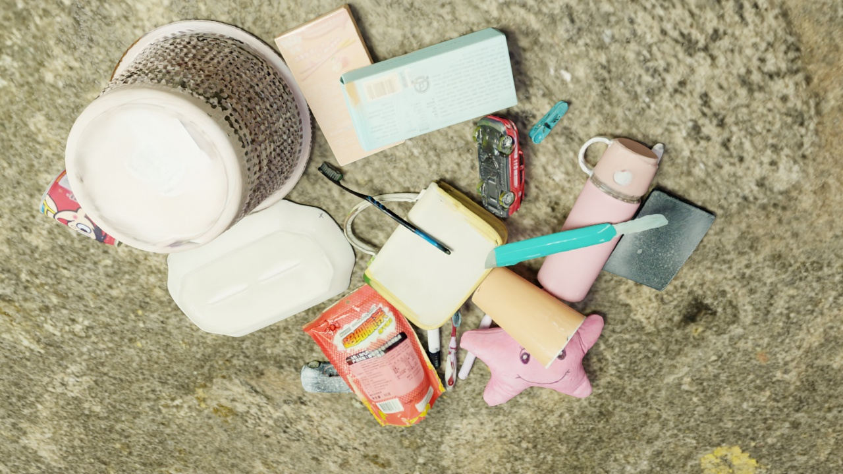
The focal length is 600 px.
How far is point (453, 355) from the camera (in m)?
0.828
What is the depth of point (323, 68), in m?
0.648
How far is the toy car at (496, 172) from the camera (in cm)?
68.8
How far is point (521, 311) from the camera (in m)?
0.697
